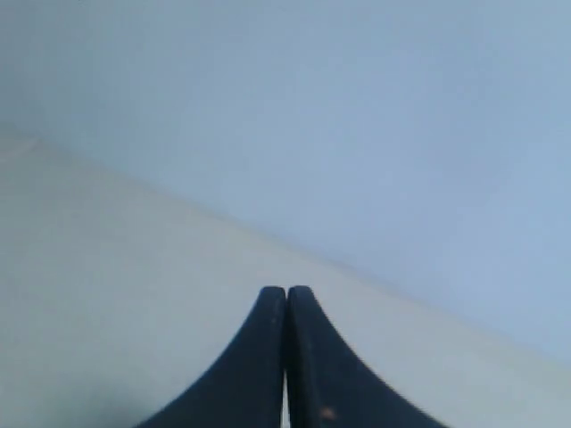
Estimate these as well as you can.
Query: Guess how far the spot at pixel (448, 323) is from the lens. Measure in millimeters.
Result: around 685 mm
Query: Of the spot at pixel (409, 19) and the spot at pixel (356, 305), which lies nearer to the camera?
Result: the spot at pixel (409, 19)
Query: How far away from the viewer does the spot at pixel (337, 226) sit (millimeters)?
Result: around 676 mm
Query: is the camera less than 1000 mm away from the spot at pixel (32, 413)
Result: yes
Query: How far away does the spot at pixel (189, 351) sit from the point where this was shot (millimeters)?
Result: around 614 mm
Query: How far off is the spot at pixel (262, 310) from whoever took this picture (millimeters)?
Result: around 99 mm
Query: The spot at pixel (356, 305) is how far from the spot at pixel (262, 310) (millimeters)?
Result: around 629 mm
